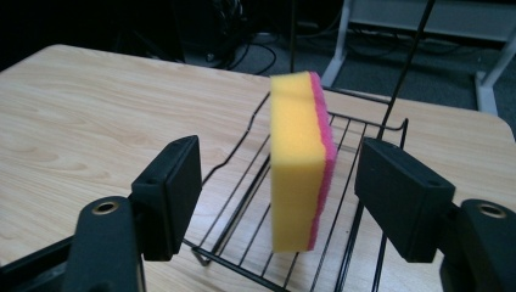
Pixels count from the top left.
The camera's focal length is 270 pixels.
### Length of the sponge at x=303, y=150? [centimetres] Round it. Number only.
12

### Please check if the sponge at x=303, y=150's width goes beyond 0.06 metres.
Nope.

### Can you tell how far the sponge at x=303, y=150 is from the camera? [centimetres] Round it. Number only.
12

